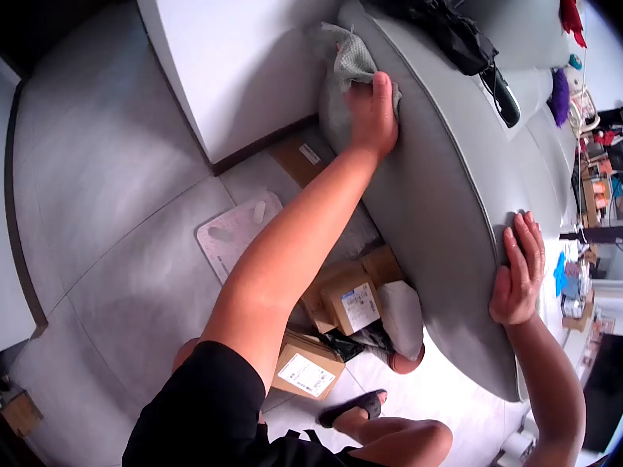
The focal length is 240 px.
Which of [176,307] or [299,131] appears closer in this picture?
[176,307]

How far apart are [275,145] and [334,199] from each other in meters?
0.553

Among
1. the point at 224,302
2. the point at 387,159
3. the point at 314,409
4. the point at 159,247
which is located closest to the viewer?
the point at 224,302

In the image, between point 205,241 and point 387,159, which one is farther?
point 205,241

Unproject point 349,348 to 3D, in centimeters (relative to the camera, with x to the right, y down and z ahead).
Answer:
(11.2, 34.0, 64.6)

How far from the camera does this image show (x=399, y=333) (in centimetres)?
55.5

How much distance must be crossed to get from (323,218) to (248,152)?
53.1 centimetres

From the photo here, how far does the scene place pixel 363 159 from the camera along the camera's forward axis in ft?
0.994

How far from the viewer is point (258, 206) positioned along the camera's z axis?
70.6cm

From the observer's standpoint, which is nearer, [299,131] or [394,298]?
[394,298]

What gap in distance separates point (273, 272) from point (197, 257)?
0.510 metres

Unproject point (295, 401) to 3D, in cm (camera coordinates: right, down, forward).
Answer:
(-5.5, 58.9, 68.7)

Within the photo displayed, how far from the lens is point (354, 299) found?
52.2 centimetres

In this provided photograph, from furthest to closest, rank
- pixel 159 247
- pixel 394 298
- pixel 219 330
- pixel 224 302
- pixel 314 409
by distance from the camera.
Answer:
pixel 314 409 > pixel 159 247 > pixel 394 298 > pixel 224 302 > pixel 219 330

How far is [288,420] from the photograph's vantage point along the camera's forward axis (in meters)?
0.680

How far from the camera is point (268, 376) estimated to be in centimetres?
22.5

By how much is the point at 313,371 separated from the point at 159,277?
21.07 inches

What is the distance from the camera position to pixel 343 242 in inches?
28.95

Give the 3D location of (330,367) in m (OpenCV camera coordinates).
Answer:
(0.046, 0.320, 0.508)

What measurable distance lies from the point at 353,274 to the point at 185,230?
51.2 centimetres

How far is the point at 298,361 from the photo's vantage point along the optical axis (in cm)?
49.5

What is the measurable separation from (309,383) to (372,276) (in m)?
0.320

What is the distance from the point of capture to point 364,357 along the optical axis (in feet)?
2.532
